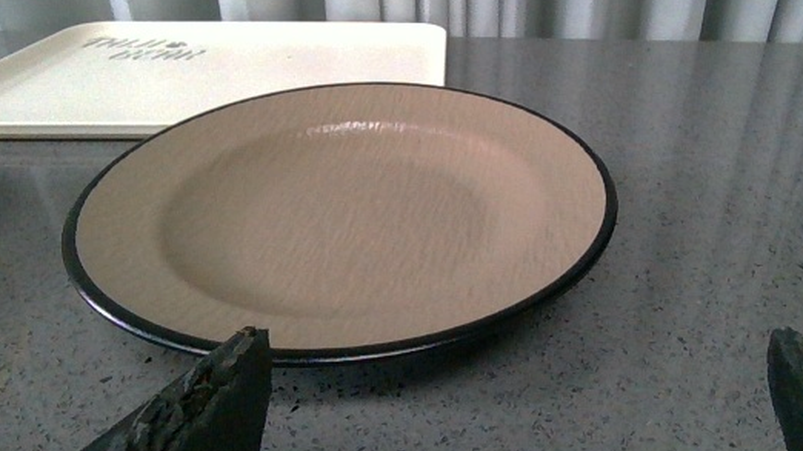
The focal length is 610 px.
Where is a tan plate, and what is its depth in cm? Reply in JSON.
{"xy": [360, 220], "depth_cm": 29.5}
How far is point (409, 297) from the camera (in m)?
0.25
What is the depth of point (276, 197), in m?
0.31
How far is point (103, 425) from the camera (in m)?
0.21
